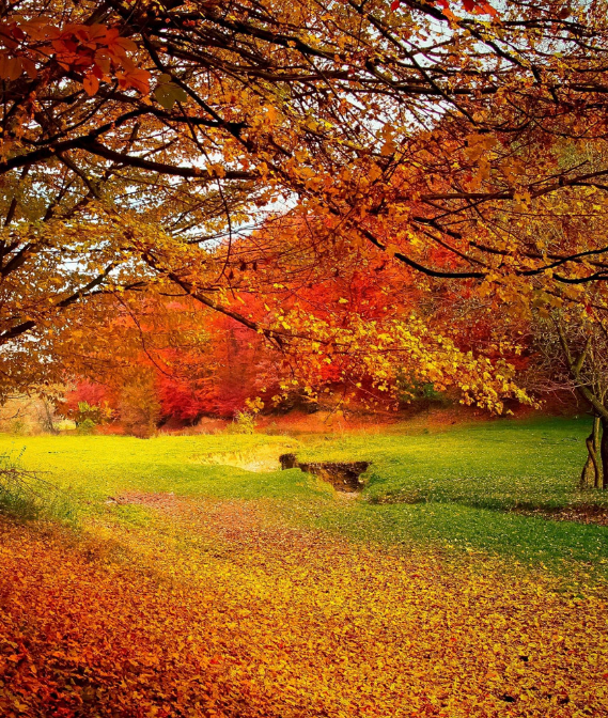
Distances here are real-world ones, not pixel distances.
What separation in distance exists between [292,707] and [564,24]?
16.0 feet

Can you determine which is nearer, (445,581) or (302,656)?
(302,656)

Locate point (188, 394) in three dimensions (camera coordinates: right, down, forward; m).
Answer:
(-6.29, 1.95, 32.25)

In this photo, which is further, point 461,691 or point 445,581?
point 445,581

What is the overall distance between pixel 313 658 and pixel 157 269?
12.5 feet

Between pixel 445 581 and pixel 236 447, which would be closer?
pixel 445 581

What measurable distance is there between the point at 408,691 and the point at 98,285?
6267 millimetres

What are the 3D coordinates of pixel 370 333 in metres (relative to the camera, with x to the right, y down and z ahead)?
(0.63, -0.24, 5.59)

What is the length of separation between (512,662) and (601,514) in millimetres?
5672

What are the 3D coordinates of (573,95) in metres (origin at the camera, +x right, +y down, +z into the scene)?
(1.68, -1.64, 3.68)

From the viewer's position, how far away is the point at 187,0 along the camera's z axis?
3.41 metres

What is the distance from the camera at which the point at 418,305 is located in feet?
41.6

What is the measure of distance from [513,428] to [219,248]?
60.7 ft

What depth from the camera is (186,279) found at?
18.5ft

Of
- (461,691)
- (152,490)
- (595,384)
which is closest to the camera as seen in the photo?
(461,691)

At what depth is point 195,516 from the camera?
1134 centimetres

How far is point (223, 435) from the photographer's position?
24.4m

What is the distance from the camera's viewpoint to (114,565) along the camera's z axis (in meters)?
6.92

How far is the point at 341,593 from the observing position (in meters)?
7.15

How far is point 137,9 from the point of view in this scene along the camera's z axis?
309cm

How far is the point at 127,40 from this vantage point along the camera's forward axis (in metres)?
1.73

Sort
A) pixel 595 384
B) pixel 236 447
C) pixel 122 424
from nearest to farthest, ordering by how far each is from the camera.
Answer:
pixel 595 384
pixel 236 447
pixel 122 424

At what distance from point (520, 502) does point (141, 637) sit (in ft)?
27.7
